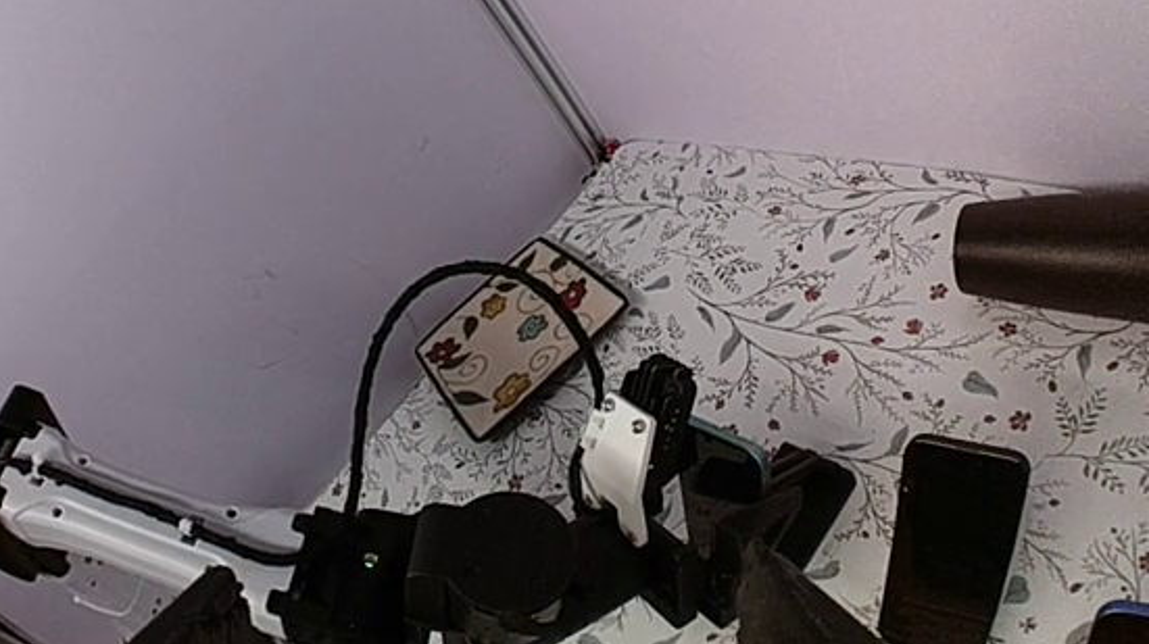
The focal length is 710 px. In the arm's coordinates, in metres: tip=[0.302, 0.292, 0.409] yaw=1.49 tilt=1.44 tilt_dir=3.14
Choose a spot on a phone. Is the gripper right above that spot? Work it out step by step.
Phone: at (962, 488)
Spot straight below the gripper: below the picture
Offset right in the picture ≈ 0.107 m
Offset up in the picture ≈ 0.120 m
Picture right, in the arm's axes = (cos(yaw), sin(yaw)) = (cos(1.49), sin(1.49)) = (0.081, 0.997)
Picture up, in the arm's axes = (-sin(yaw), cos(yaw)) = (-0.997, 0.081)
Move = offset right · picture right + offset up · picture up = 0.107 · (0.081, 0.997) + 0.120 · (-0.997, 0.081) = (-0.111, 0.116) m
Goal = tip + move = (0.302, 0.292) + (-0.111, 0.116) = (0.191, 0.408) m
Length of the move = √((-0.111)² + 0.116²) = 0.161 m
Lined up (within 0.02 m)? 0.161 ≥ 0.02, so no
